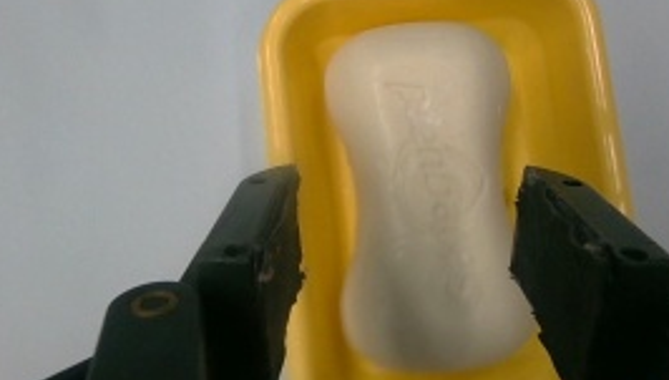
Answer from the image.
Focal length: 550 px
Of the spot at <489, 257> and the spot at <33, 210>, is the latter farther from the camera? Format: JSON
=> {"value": true}
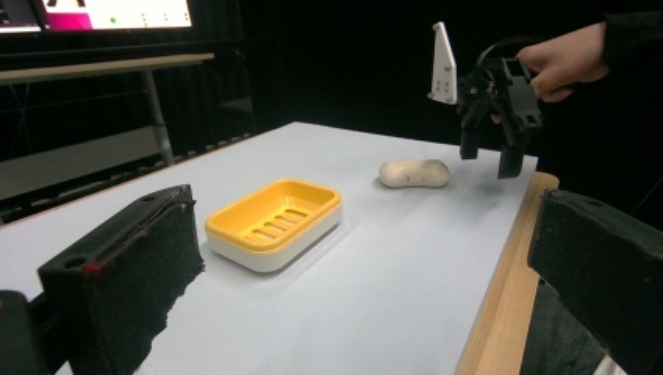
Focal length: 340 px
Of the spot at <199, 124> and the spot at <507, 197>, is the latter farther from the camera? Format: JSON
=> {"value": false}
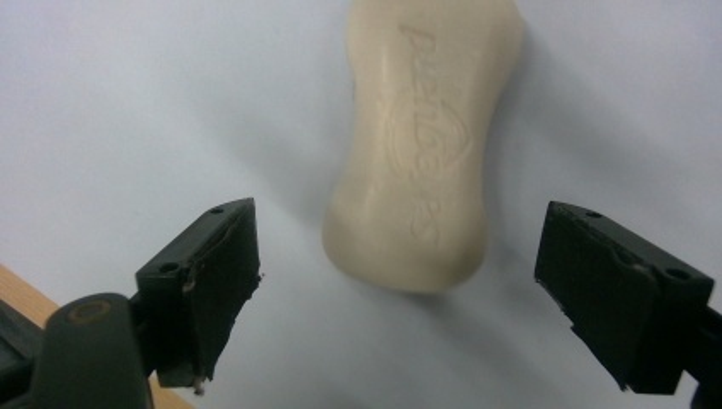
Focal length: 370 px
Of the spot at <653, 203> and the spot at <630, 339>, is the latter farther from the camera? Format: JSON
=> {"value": false}
